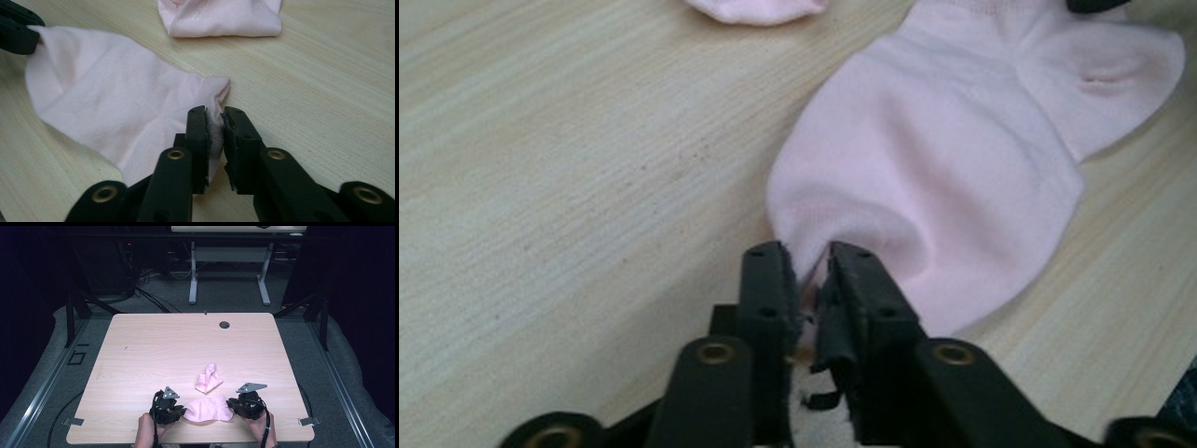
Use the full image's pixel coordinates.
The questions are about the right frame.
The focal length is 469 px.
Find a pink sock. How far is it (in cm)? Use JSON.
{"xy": [957, 162], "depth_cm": 12.5}
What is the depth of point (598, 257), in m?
0.12
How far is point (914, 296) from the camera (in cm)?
11.7
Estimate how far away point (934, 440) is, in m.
0.07
